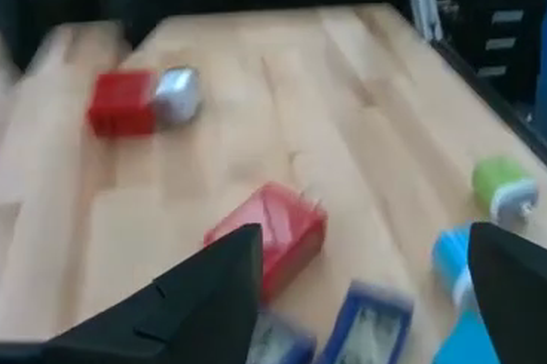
Is the gripper currently to the right of the red block seen at [290, 217], so that it must move left? Answer: Yep
